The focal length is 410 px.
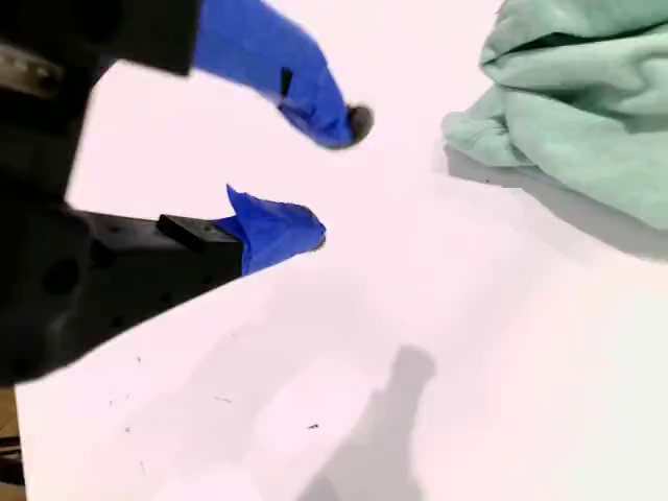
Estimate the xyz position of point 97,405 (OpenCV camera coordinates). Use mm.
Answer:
(-151, 94, 257)

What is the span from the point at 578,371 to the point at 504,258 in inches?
2.09

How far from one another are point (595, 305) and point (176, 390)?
0.675ft

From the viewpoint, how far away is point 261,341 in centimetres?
21.5

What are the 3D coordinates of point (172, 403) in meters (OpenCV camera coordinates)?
(-0.089, 0.080, 0.222)

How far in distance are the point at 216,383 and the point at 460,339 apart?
12.9cm

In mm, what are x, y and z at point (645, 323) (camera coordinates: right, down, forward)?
(95, 21, 125)

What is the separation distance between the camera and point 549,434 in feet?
0.397

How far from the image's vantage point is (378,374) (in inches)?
6.52

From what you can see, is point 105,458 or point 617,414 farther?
point 105,458

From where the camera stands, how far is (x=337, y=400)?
168mm

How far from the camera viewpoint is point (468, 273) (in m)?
0.172

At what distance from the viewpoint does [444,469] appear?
0.428ft

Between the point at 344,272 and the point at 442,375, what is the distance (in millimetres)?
80

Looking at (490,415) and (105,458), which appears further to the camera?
(105,458)

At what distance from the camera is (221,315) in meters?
0.247

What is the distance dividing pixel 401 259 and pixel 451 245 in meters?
0.025

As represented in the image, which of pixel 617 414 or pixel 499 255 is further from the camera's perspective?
pixel 499 255

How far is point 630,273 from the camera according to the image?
13.6 cm

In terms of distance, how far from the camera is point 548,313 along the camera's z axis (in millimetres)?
143

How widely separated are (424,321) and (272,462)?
84 millimetres
